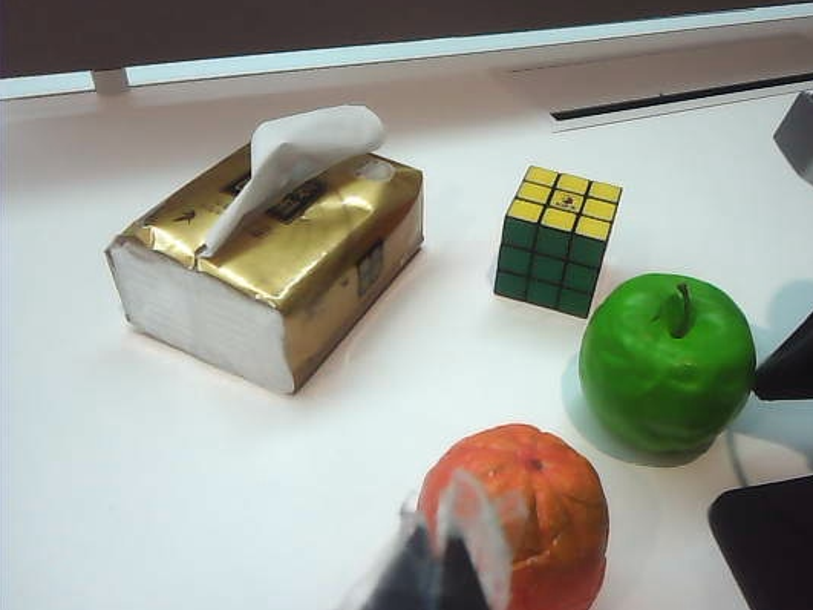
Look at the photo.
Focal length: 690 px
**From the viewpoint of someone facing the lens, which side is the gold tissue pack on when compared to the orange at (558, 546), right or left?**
Right

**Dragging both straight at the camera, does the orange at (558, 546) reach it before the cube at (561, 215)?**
Yes

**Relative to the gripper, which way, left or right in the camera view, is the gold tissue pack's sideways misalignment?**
Left

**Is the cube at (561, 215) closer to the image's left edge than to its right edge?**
No

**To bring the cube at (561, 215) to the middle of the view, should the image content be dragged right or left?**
Left

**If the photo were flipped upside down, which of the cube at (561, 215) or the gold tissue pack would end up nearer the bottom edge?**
The cube

